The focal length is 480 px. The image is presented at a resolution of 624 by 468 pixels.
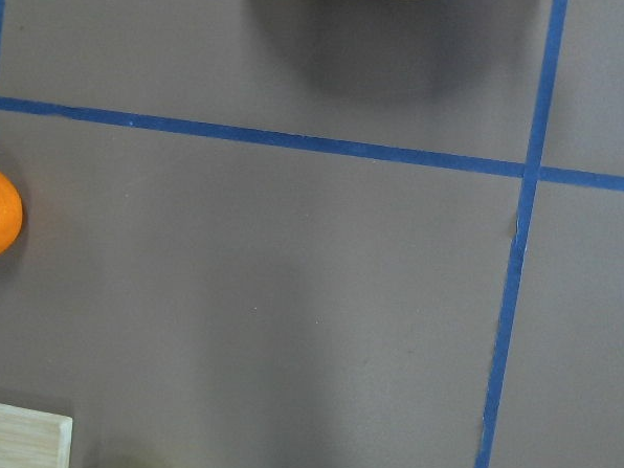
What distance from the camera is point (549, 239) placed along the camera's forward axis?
342mm

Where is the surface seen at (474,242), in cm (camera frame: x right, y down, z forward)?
(11.6, 0.6, 34.6)

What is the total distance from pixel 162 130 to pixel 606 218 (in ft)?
1.059

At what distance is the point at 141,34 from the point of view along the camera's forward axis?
353 mm

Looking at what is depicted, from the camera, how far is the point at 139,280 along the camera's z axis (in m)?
0.363

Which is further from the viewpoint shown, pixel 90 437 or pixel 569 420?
pixel 90 437

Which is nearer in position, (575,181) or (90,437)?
(575,181)

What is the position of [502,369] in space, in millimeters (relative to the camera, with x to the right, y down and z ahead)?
(137, 97, 349)

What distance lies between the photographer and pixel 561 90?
33.7cm

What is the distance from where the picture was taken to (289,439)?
36.1cm

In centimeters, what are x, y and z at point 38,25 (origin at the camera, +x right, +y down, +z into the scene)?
(-20.3, -15.5, 35.8)

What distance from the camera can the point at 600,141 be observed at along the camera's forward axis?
0.337 m

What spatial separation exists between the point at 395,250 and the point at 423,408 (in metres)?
0.118

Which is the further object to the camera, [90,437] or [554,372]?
[90,437]

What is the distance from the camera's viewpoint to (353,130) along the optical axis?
0.347 meters

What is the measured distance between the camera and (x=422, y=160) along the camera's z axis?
34.5cm

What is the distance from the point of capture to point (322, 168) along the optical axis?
13.78 inches

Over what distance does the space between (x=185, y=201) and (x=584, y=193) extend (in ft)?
0.933

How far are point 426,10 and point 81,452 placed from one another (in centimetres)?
41.8

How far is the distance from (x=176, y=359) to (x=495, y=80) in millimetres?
307

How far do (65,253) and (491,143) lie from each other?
323 millimetres
